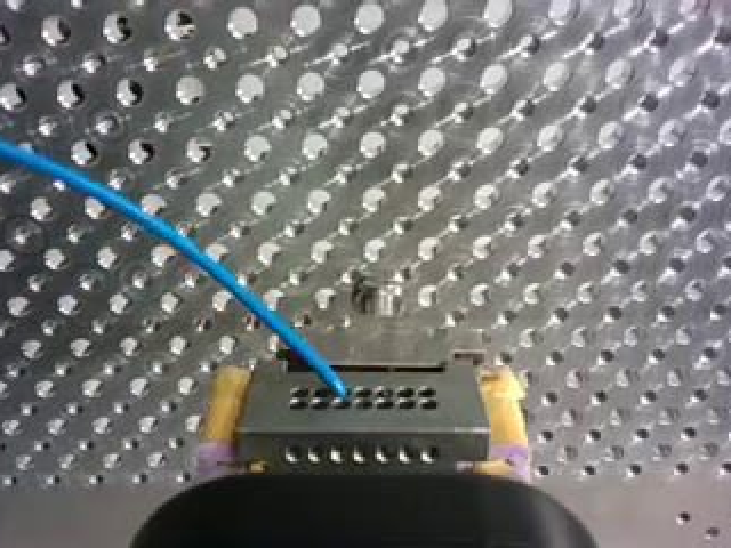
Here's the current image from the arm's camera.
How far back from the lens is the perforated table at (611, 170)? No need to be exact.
About 9 in.

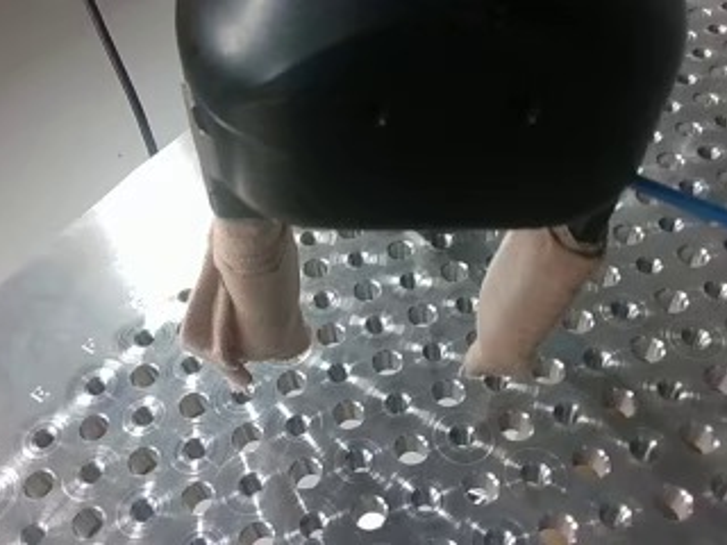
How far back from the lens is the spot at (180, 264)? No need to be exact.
About 9 in.

